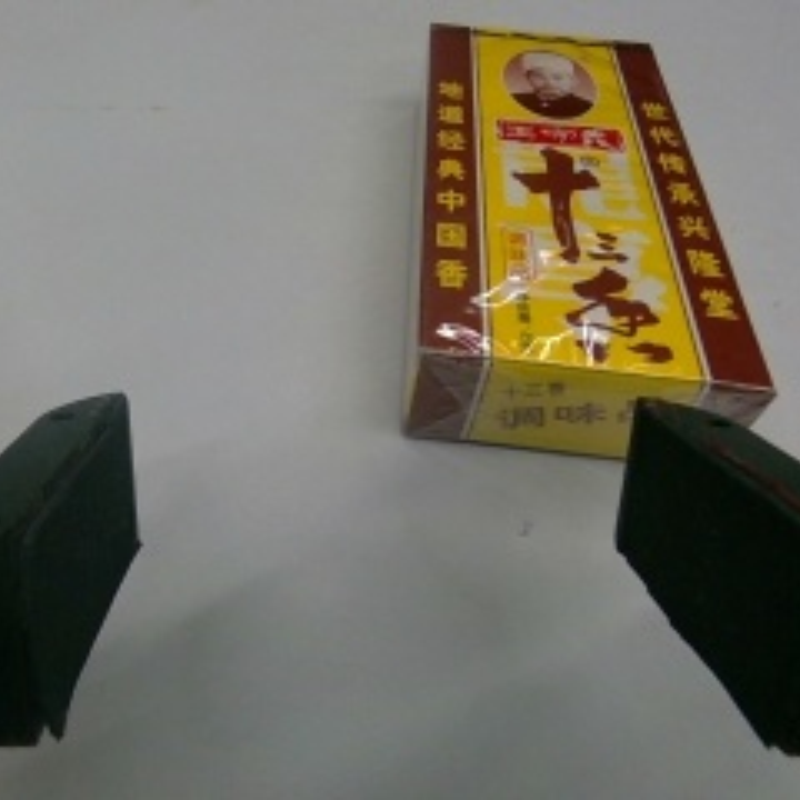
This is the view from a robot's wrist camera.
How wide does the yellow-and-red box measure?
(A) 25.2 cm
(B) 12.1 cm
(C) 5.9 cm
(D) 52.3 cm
(C) 5.9 cm
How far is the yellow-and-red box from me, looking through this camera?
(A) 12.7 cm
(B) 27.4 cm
(A) 12.7 cm
